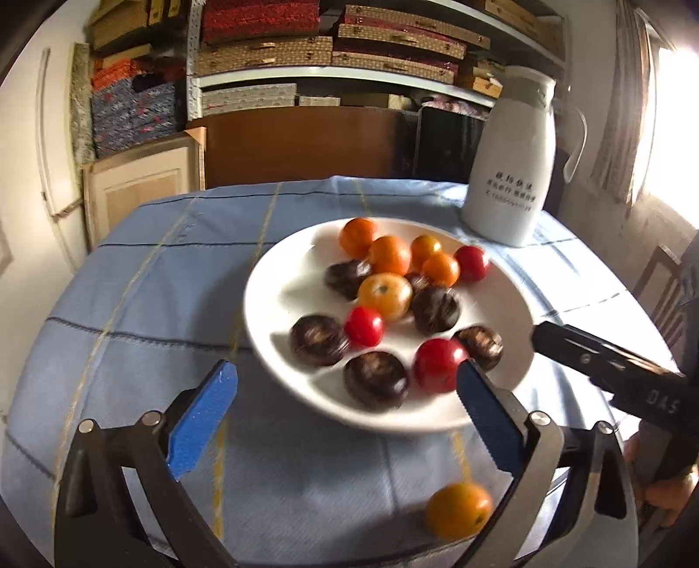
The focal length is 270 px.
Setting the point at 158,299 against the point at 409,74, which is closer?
the point at 158,299

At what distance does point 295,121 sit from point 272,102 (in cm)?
13.9

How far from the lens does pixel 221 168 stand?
93.9cm

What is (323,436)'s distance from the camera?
6.13 inches

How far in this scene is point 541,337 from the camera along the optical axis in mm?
120

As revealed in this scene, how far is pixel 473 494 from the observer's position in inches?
3.88

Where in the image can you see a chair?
(668,291)

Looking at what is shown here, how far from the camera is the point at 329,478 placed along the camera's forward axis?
0.134m

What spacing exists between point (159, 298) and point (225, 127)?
0.941 metres

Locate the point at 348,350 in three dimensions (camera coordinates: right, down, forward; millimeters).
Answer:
(2, 46, 192)

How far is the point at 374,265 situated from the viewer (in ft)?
0.814

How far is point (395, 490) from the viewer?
0.128m

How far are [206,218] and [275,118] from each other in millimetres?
753

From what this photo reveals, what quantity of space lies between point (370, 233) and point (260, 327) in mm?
151

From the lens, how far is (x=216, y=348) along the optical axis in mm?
201

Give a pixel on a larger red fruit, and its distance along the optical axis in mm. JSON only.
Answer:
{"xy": [471, 262], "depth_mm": 255}

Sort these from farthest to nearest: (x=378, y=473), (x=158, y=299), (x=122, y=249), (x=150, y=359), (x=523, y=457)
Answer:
(x=122, y=249), (x=158, y=299), (x=150, y=359), (x=378, y=473), (x=523, y=457)

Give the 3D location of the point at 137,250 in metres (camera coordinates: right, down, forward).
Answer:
(-0.302, -0.054, 0.301)

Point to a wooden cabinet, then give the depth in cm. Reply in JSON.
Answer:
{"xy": [140, 184], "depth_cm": 81.2}

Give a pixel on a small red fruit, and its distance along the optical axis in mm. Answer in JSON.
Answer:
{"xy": [364, 326], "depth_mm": 191}

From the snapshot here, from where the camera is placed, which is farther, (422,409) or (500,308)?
(500,308)

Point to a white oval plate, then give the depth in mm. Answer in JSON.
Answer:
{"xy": [271, 280], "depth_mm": 237}

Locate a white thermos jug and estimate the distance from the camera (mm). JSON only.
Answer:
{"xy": [509, 162], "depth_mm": 313}
